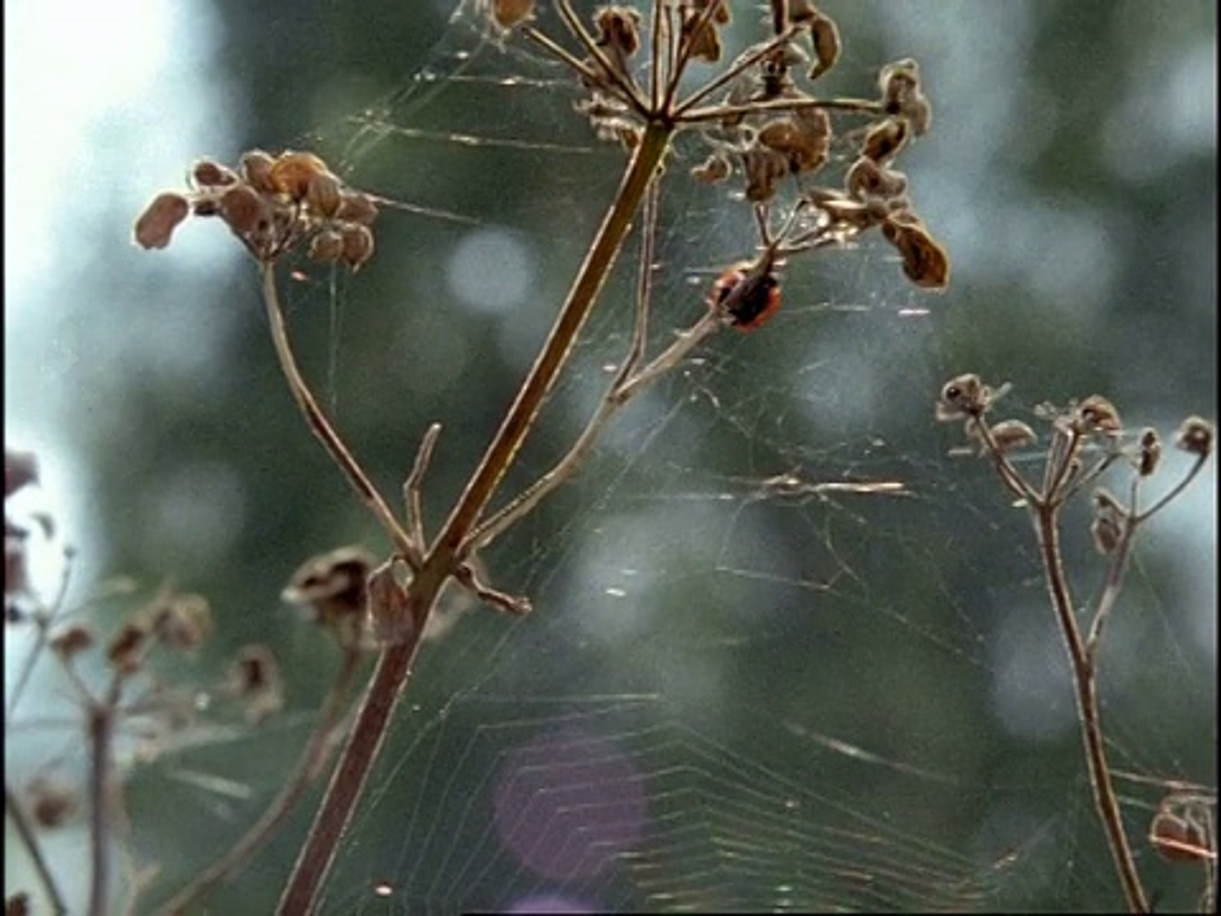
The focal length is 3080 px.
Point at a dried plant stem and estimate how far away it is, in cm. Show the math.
Pixel: (324, 423)
Endpoints: (263, 265), (403, 555)
Apparent size = sqrt((403 - 263)**2 + (555 - 265)**2) = 322 px
Actual size ~ 3.1 cm
Distance from the camera = focal length * actual size / apparent size = 3080 * 3.1 / 322 = 29.7 cm
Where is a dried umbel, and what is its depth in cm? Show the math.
Pixel: (270, 209)
Endpoints: (153, 199), (375, 215)
Apparent size = sqrt((375 - 153)**2 + (215 - 199)**2) = 223 px
Actual size ~ 2.2 cm
Distance from the camera = focal length * actual size / apparent size = 3080 * 2.2 / 223 = 30.4 cm
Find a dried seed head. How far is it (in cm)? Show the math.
Pixel: (334, 591)
Endpoints: (324, 555), (349, 647)
Apparent size = sqrt((349 - 324)**2 + (647 - 555)**2) = 95 px
Actual size ~ 1.0 cm
Distance from the camera = focal length * actual size / apparent size = 3080 * 1.0 / 95 = 32.4 cm
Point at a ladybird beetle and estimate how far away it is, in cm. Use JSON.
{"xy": [746, 296], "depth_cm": 31.3}
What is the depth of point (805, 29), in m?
0.316
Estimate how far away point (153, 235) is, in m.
0.297
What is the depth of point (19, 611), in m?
0.317
